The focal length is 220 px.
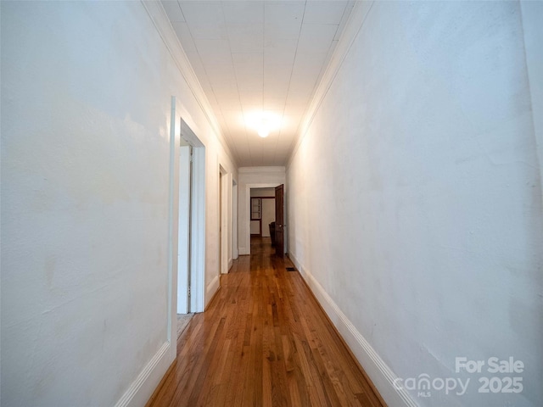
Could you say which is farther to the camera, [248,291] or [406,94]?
[248,291]

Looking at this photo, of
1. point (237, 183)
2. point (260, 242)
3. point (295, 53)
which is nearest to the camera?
point (295, 53)

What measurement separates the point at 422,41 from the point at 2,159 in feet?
5.11

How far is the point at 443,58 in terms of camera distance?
0.85m

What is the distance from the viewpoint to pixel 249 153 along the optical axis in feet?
17.2

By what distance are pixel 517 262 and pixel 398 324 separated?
72cm

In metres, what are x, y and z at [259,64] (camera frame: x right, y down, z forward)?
(-0.12, -1.34, 2.11)

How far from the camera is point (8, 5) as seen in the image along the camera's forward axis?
628mm

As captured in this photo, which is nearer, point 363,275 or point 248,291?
point 363,275

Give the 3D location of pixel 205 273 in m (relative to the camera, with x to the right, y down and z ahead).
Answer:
(-0.81, 0.86, 2.70)

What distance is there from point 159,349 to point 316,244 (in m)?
2.12

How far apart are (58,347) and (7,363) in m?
0.17

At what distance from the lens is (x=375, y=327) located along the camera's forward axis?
1404 millimetres

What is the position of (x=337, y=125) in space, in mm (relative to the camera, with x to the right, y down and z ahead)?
(622, -742, 2074)

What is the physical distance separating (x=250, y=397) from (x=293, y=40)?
2.62 m

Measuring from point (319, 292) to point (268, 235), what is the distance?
8.78m

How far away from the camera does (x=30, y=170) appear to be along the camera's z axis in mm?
673

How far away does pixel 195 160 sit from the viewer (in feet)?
8.98

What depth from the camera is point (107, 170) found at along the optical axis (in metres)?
1.00

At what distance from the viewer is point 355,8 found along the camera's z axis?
1530 millimetres

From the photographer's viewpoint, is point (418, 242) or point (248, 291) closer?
point (418, 242)

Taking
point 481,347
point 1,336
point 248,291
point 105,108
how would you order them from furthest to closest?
point 248,291, point 105,108, point 481,347, point 1,336

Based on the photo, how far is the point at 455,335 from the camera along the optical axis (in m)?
0.82
